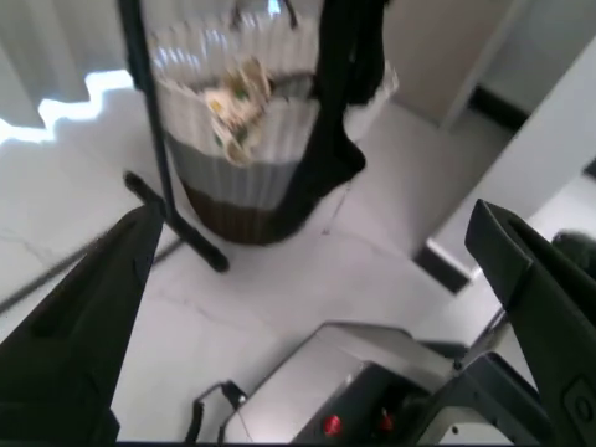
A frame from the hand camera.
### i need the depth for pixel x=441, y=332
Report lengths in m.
about 1.024 m

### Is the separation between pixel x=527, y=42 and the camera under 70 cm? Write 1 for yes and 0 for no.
0

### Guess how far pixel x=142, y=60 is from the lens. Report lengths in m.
about 0.673 m

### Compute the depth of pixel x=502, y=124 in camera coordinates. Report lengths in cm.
about 150.2 cm

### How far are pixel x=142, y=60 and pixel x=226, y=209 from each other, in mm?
about 378 mm

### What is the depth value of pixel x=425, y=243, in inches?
about 41.9 in

